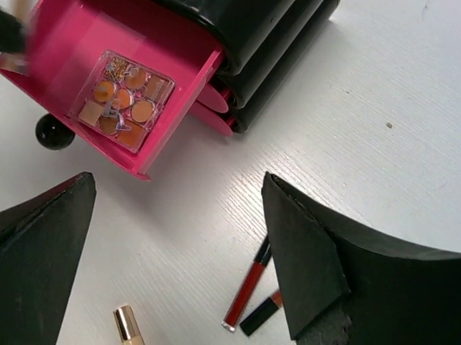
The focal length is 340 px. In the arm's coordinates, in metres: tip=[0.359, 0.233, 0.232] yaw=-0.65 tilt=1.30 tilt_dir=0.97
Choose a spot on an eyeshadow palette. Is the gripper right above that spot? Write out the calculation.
Eyeshadow palette: pixel (121, 100)
Where the gripper would land: (222, 243)
Gap right in the image ~ -0.066 m
Gap up in the image ~ 0.095 m
Image right, in the arm's axes = (cos(yaw), sin(yaw)) = (cos(-0.65), sin(-0.65)) = (0.796, -0.605)
Image up, in the arm's axes = (-sin(yaw), cos(yaw)) = (0.605, 0.796)
Move = gap right * image right + gap up * image up = -0.066 * (0.796, -0.605) + 0.095 * (0.605, 0.796) = (0.005, 0.116) m
Target = tip + move = (0.359, 0.233) + (0.005, 0.116) = (0.364, 0.349) m
Distance to move = sqrt(0.005**2 + 0.116**2) = 0.116 m
Lined up (within 0.02 m)? 0.116 >= 0.02, so no
